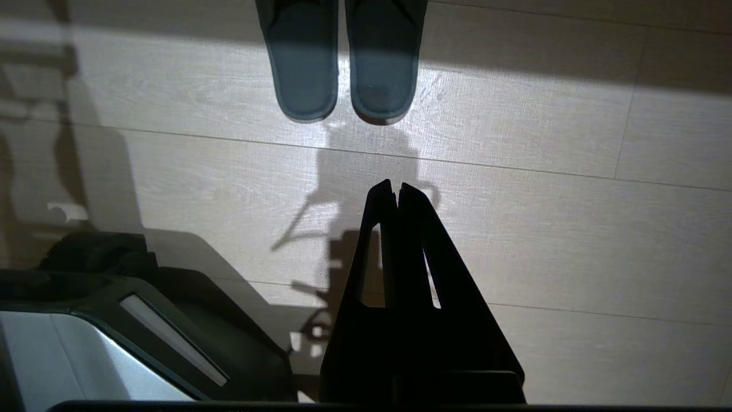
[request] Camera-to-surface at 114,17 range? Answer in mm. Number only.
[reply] 456
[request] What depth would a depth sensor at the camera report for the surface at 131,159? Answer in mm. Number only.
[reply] 490
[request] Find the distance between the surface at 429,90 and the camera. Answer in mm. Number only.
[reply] 475
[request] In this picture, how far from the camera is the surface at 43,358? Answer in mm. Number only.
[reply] 277
